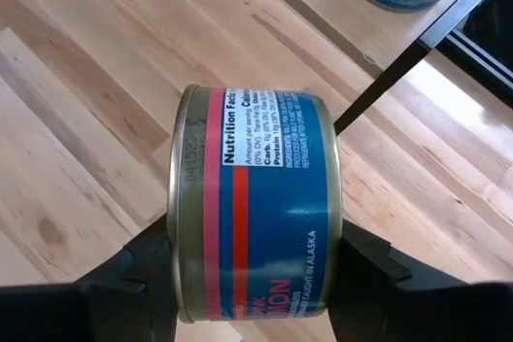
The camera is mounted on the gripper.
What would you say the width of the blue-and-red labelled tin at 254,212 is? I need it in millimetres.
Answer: I'd put it at 45 millimetres.
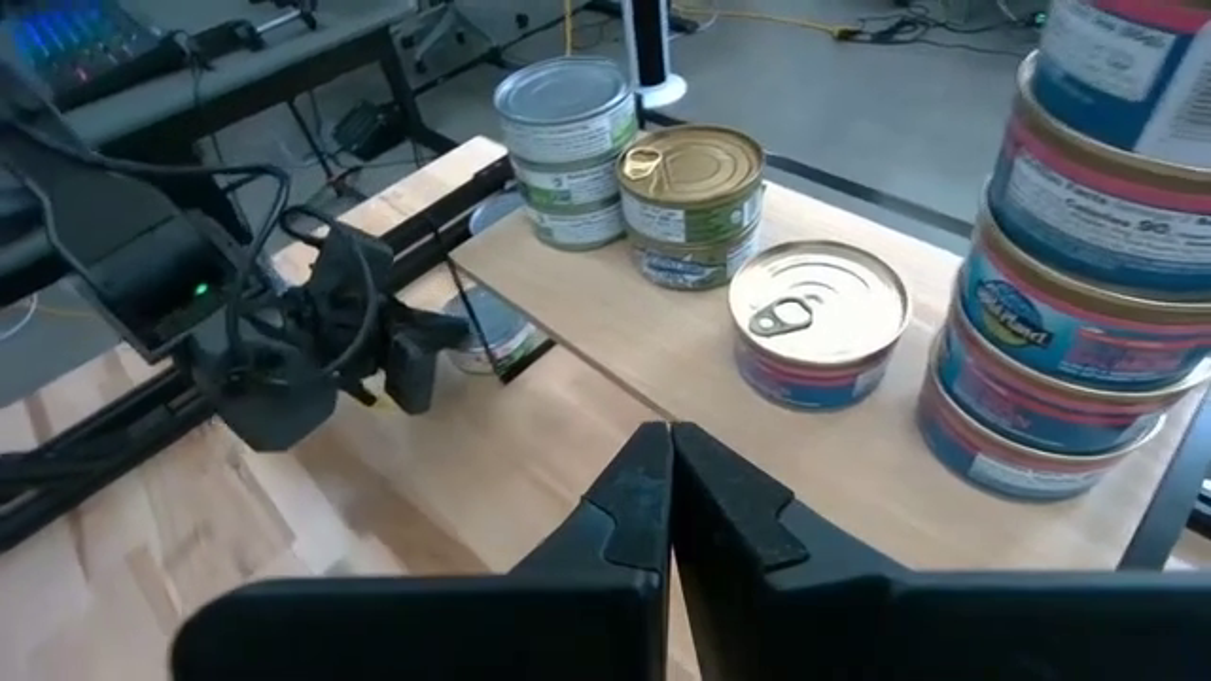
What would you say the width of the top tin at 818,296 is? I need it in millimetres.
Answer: I'd put it at 88 millimetres.
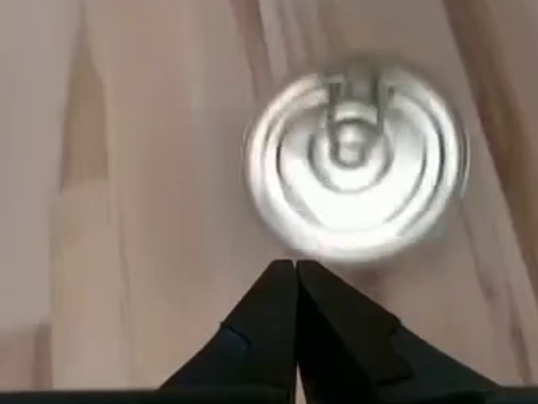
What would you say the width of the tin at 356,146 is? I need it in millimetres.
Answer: I'd put it at 99 millimetres.
